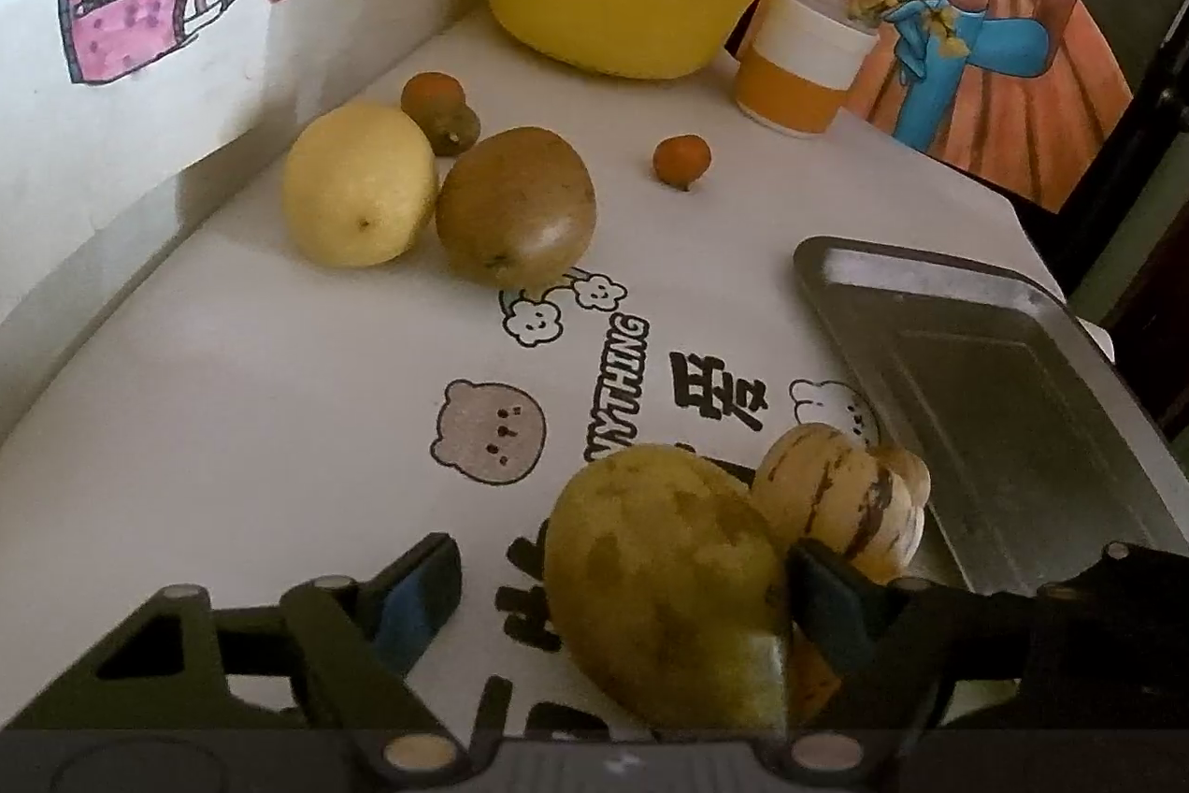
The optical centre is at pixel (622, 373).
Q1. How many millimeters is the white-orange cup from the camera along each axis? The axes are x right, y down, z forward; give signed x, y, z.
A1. (120, -217, 420)

